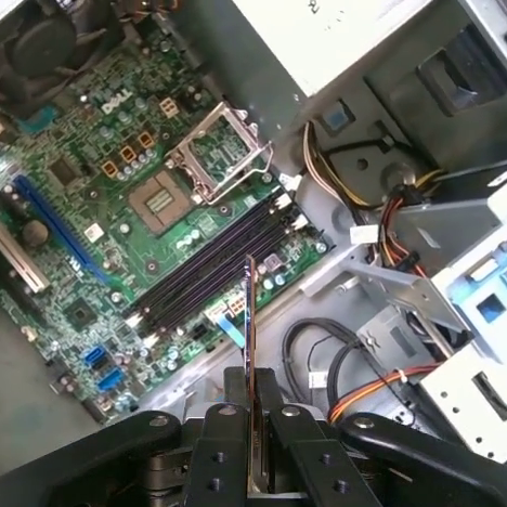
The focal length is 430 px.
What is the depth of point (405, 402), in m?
0.353
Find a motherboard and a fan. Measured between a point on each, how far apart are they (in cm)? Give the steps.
Motherboard: pixel (108, 224), depth ≈ 34.8 cm
Fan: pixel (31, 46), depth ≈ 23.5 cm
Gap across the image ≈ 9.0 cm
Depth gap = 34.8 - 23.5 = 11.3 cm
Total distance = sqrt(gap across the image^2 + depth gap^2) = sqrt(9.0^2 + 11.3^2) = 14.4 cm
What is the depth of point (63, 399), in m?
0.345
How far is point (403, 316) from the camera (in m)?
0.315
